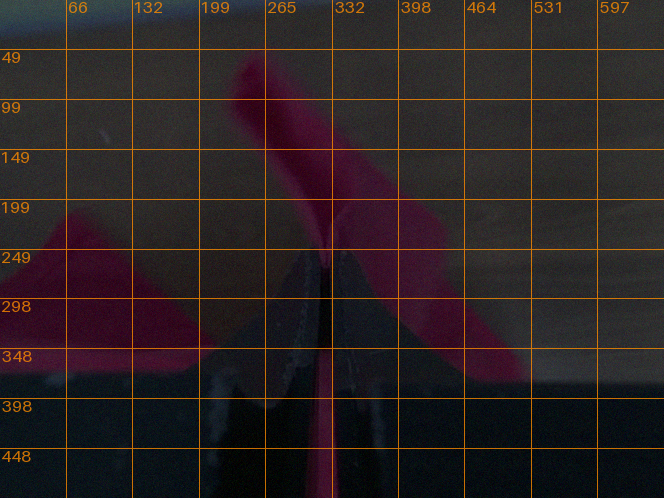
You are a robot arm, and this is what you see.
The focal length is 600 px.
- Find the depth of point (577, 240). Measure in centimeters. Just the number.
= 42.1
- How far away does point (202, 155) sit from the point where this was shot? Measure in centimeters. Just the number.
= 46.9
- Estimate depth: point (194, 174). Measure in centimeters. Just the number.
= 46.8
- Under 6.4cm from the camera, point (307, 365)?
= No
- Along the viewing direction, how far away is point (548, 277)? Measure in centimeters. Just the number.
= 42.0
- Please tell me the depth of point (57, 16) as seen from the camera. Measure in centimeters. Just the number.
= 48.0
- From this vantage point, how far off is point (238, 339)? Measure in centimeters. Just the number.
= 9.2
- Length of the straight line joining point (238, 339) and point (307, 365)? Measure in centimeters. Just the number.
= 1.5
